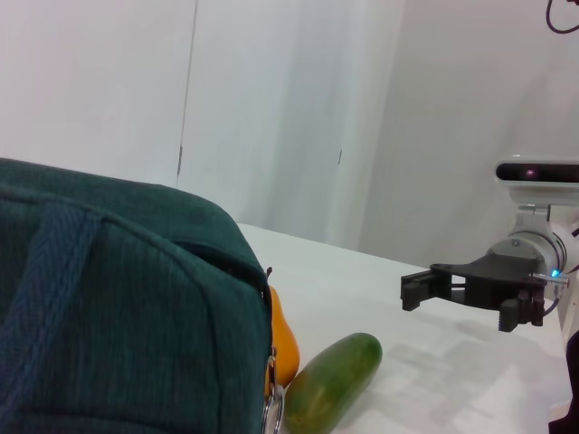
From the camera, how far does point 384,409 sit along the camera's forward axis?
0.47 metres

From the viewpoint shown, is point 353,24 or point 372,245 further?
point 372,245

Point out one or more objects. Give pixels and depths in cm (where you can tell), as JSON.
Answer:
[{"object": "cucumber", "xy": [330, 384], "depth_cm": 42.3}, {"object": "bag", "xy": [109, 308]}, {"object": "pear", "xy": [282, 344]}]

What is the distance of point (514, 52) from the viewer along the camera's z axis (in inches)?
59.65

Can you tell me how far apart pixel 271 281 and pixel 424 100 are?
1.04 metres

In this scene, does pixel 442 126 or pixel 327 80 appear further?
pixel 442 126

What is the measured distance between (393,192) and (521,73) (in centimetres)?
47.3

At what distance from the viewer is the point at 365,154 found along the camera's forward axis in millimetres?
1622

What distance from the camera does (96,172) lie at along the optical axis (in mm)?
692

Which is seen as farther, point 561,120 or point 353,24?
point 561,120

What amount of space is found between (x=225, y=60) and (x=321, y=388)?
23.61 inches

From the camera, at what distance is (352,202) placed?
1624 mm

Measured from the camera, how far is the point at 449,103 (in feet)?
5.23

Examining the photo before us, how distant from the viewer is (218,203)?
982 millimetres

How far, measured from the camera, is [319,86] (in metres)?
1.21

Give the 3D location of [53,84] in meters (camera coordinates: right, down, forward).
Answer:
(-0.247, -0.145, 0.597)

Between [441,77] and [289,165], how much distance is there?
2.159 feet

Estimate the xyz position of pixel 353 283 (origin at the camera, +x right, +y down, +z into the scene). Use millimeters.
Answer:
(103, 96, 823)
